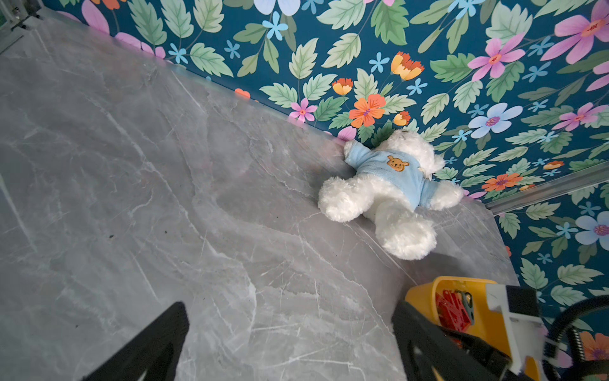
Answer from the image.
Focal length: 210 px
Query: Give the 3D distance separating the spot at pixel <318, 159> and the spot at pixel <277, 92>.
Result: 15.3 cm
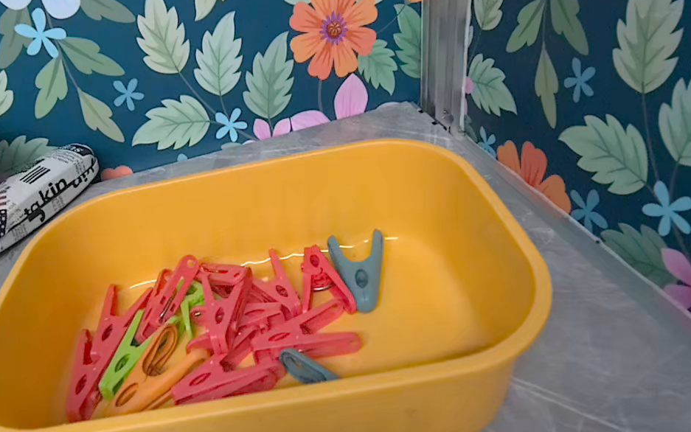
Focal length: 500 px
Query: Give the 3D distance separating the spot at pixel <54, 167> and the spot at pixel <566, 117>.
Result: 41.3 cm
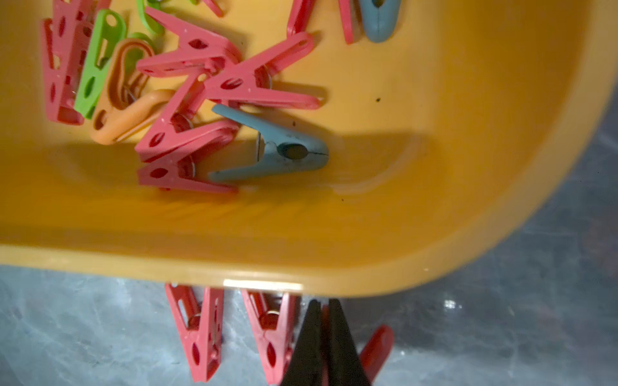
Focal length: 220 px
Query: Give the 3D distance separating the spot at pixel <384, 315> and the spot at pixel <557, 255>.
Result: 7.7 cm
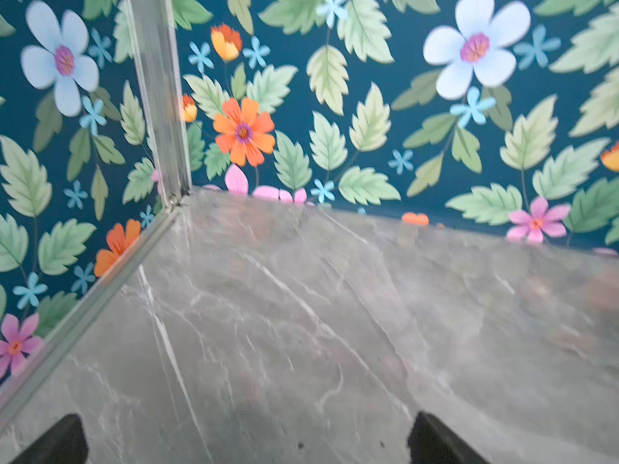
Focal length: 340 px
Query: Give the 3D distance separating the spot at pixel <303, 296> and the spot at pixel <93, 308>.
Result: 20.8 cm
